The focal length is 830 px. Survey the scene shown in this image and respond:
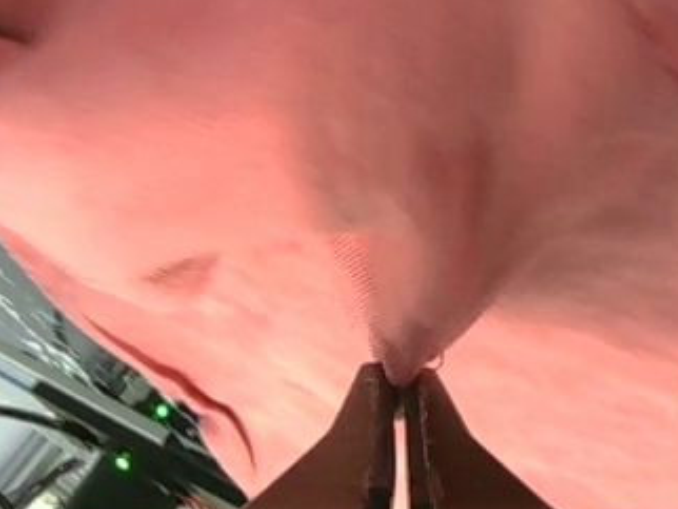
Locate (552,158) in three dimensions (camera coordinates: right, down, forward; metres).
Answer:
(0.029, -0.013, 0.111)

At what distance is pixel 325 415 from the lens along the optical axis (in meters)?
0.253

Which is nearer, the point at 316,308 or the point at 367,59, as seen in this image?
the point at 367,59

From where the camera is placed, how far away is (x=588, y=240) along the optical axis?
123 mm

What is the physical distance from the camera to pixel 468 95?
110mm

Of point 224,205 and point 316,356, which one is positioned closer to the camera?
point 224,205

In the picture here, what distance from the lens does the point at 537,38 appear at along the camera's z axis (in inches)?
3.88

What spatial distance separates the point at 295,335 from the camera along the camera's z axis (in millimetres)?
217

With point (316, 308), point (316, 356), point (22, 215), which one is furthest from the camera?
point (316, 356)

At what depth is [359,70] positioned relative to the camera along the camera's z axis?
0.377 ft

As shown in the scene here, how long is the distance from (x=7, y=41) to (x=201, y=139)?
0.048m

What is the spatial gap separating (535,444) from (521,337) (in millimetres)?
52

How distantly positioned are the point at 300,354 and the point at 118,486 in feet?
1.130

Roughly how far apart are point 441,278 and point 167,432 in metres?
0.397

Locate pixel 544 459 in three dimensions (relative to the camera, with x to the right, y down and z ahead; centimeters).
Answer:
(5.1, 5.1, 20.1)

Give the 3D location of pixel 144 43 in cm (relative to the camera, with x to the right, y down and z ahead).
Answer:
(-3.0, -3.3, 13.1)

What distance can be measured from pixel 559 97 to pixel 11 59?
0.328ft

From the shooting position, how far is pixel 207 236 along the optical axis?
0.514ft

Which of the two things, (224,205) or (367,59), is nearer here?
(367,59)

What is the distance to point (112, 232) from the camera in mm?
165

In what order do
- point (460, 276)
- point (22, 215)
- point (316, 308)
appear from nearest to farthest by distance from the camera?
point (460, 276) → point (22, 215) → point (316, 308)

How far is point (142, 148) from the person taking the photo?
14.2cm
